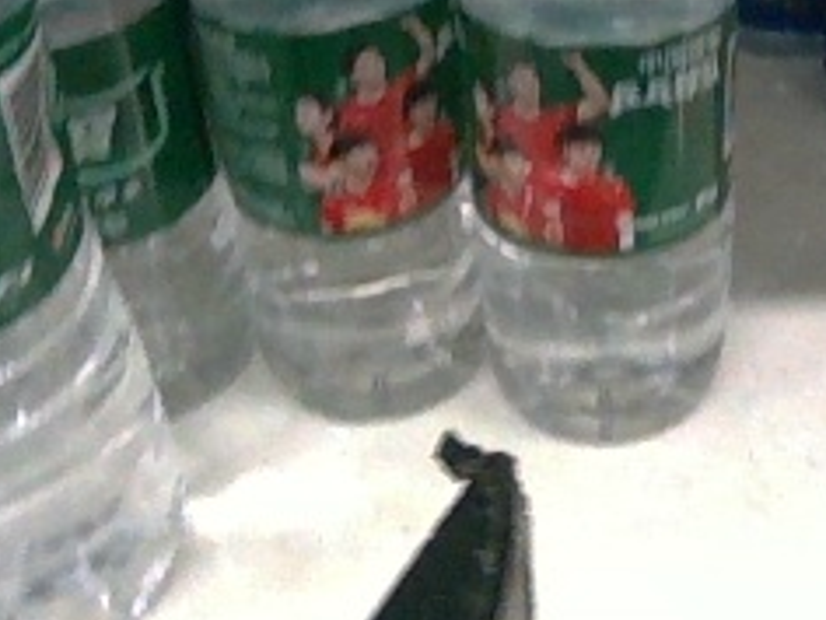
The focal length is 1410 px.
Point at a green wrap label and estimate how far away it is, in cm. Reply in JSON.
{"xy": [603, 145], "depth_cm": 29.5}
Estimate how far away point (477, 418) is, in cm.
35.8
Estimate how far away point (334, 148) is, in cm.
30.4
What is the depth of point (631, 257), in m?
0.31
